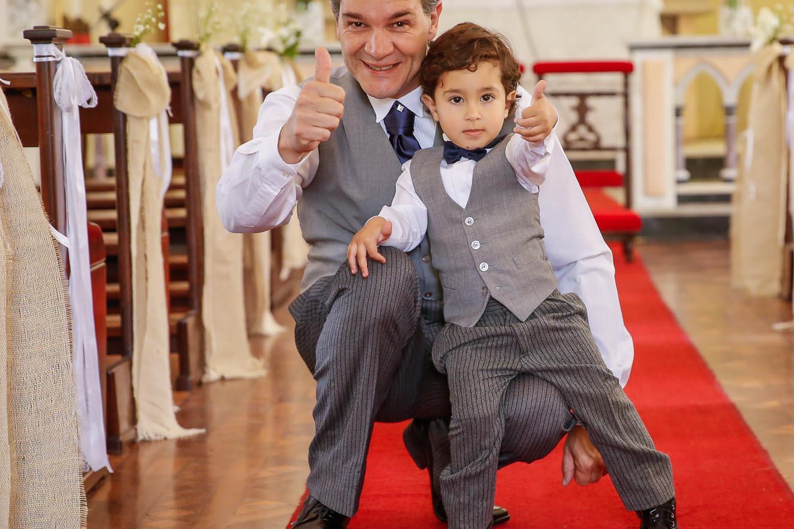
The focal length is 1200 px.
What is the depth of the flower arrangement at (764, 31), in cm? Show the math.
Opposite edges: (761, 7), (761, 47)
Physical size: about 20.8 cm
Size in pixels = 47 - 7 = 40 px
Depth = focal length * physical size / size in pixels = 1200 * 20.8 / 40 = 624.0 cm
